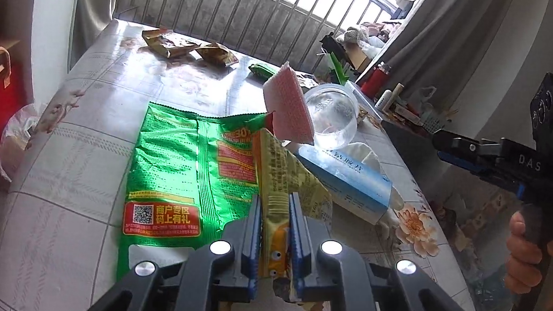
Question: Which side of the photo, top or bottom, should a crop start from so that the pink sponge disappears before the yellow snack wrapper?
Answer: top

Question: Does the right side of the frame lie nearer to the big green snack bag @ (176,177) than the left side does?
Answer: no

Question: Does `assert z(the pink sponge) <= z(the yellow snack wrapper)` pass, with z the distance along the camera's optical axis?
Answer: no

